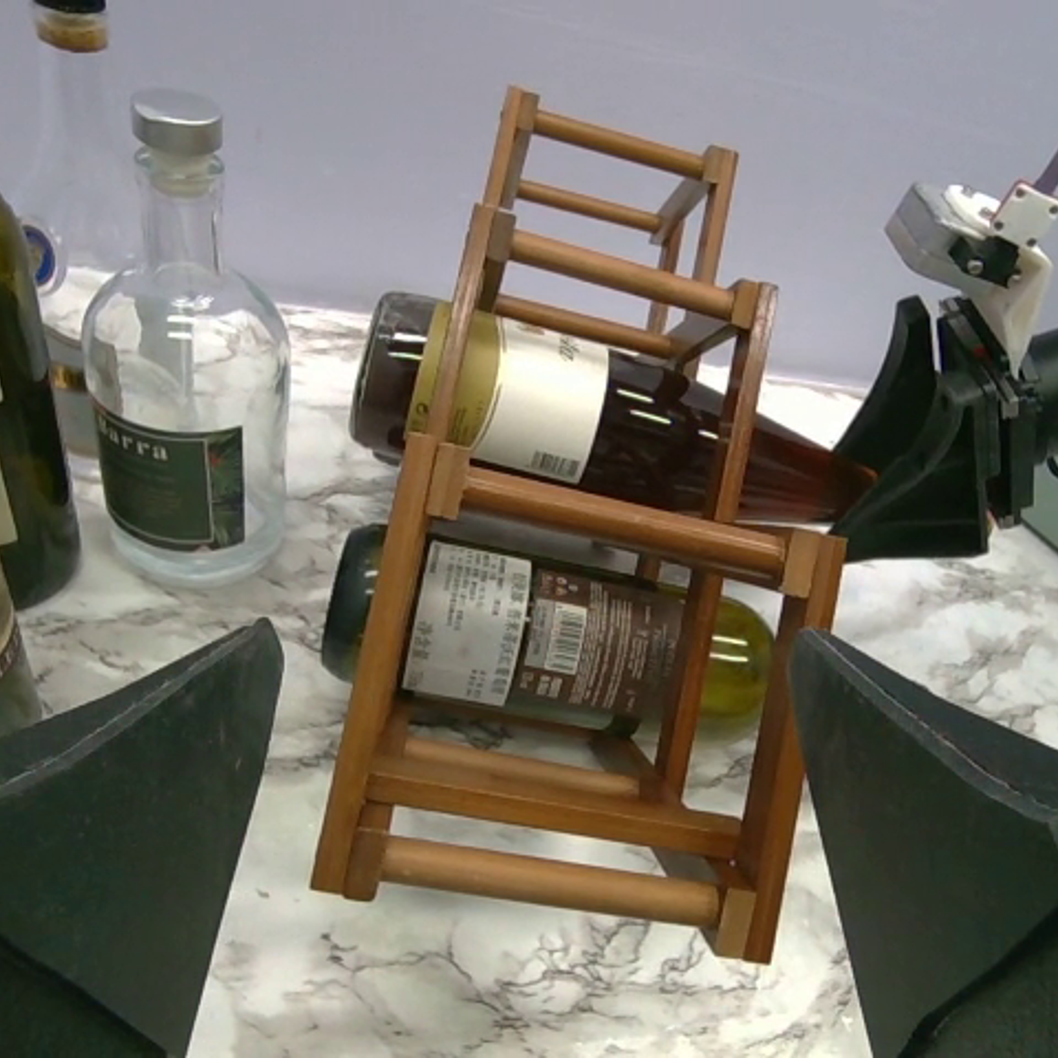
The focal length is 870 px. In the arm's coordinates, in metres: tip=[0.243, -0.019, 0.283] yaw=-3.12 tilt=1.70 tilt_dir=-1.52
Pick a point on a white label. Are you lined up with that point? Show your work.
White label: at (472, 596)
Spot straight below the gripper: below the picture
Gap right in the picture ≈ 0.003 m
Gap up in the picture ≈ 0.158 m
Picture right, in the arm's axes = (cos(yaw), sin(yaw)) = (cos(-3.12), sin(-3.12)) = (-1.000, -0.022)
Picture up, in the arm's axes = (-sin(yaw), cos(yaw)) = (0.022, -1.000)
Move = gap right × picture right + gap up × picture up = 0.003 × (-1.000, -0.022) + 0.158 × (0.022, -1.000) = (0.000, -0.158) m
Goal = tip + move = (0.243, -0.019) + (0.000, -0.158) = (0.243, -0.177) m
Distance to move = √(0.000² + (-0.158)²) = 0.158 m
Lined up (within 0.02 m)? 0.158 ≥ 0.02, so no
